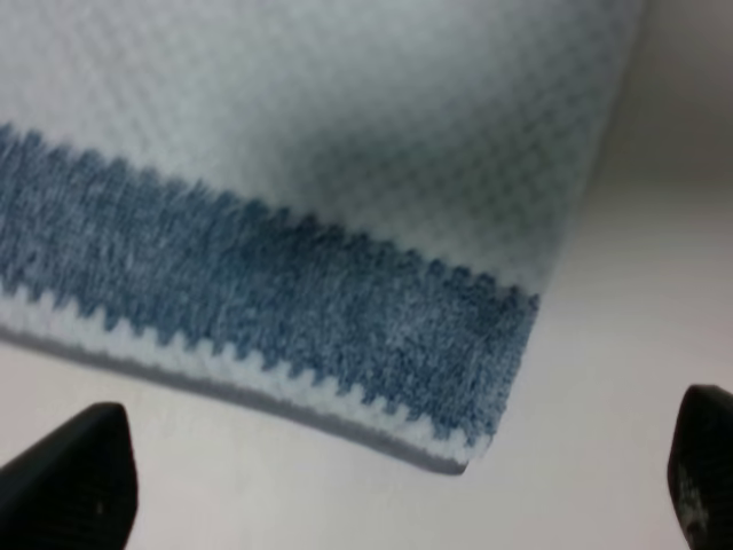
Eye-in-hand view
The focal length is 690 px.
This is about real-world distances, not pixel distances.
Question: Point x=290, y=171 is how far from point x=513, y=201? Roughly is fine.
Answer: 7 cm

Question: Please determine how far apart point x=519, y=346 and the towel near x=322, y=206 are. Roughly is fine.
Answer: 7 cm

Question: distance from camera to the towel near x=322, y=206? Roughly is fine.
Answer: 21 cm

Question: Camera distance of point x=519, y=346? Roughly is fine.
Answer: 21 cm

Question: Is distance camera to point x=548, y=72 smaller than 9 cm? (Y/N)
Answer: N

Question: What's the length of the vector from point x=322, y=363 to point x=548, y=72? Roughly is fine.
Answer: 11 cm

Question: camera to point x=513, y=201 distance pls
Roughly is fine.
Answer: 21 cm

